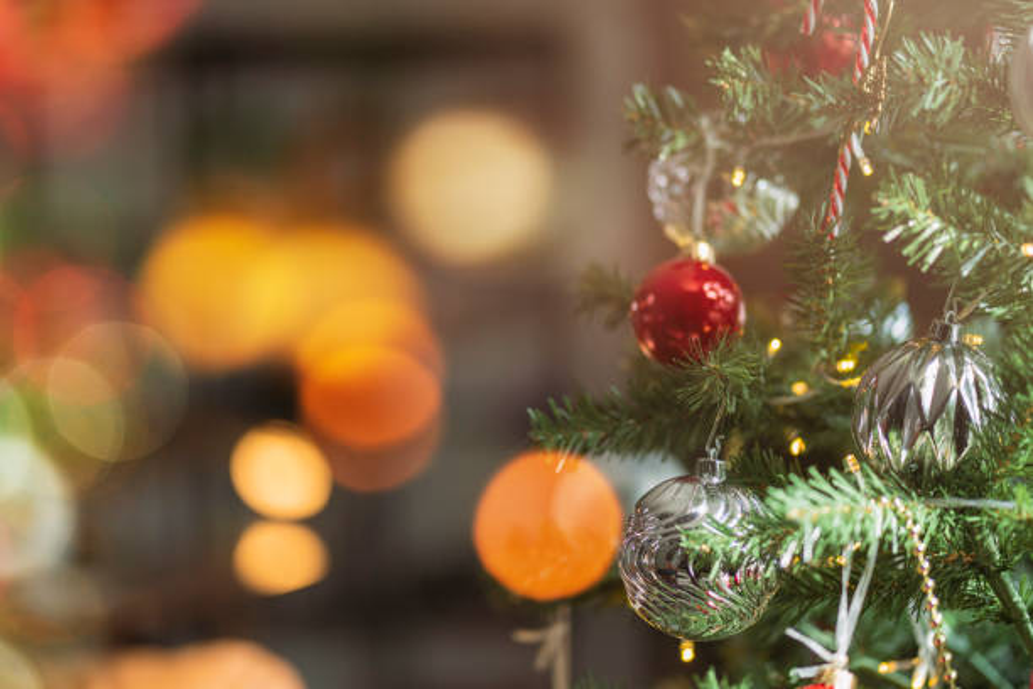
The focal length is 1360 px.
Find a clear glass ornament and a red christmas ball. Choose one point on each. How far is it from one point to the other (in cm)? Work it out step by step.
Clear glass ornament: at (686, 571), depth ≈ 54.9 cm
Red christmas ball: at (686, 309), depth ≈ 61.9 cm
Offset across the image ≈ 10.8 cm
Depth offset = 61.9 - 54.9 = 7.0 cm
Distance = √(offset across the image² + depth offset²) = √(10.8² + 7.0²) = 12.9 cm
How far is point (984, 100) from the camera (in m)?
0.566
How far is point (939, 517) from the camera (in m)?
0.531
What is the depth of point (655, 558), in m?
0.555
